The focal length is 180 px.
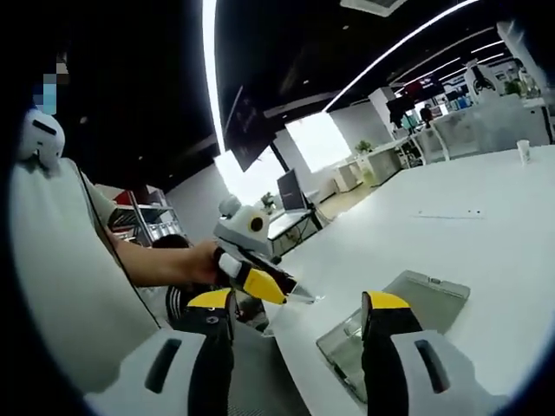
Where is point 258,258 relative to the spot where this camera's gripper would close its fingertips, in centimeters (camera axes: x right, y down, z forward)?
(-6.1, 1.6, 13.9)

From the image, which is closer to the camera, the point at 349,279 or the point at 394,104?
the point at 349,279

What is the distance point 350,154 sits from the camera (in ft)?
15.95

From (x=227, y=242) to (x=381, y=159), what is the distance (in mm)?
4143

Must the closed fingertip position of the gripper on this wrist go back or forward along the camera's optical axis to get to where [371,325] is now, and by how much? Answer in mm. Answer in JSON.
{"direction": "back", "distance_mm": 60}

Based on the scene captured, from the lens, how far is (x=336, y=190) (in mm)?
4855

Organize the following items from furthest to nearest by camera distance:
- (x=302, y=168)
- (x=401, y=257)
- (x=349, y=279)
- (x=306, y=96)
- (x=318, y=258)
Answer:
1. (x=302, y=168)
2. (x=306, y=96)
3. (x=318, y=258)
4. (x=349, y=279)
5. (x=401, y=257)

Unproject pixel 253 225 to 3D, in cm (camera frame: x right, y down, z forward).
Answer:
(-5.6, 2.2, 26.8)

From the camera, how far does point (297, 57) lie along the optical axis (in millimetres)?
2225

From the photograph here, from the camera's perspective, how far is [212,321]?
0.07 m

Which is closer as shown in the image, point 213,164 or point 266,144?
point 266,144

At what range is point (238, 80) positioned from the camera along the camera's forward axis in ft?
7.19

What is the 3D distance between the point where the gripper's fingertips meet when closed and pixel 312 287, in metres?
0.42

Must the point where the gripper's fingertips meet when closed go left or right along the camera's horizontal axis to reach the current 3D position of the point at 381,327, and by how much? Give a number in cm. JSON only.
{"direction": "right", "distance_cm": 3.0}

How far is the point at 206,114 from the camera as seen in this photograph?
2558 mm

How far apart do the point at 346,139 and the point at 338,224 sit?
184.39 inches

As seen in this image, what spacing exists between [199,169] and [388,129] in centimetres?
556.8

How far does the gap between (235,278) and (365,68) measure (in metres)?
4.78

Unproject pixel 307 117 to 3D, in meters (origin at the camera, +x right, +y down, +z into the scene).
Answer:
(0.444, -2.650, 4.677)

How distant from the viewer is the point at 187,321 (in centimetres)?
6.7

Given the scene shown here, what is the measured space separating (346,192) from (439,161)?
10.043ft

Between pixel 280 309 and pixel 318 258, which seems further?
pixel 318 258

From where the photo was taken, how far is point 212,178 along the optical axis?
4.01 metres

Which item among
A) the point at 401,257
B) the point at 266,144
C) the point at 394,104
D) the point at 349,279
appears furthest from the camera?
the point at 394,104

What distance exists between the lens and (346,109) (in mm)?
4856

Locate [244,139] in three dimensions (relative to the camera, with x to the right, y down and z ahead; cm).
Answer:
(-26.9, -41.6, 97.3)

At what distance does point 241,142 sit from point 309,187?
149.19 inches
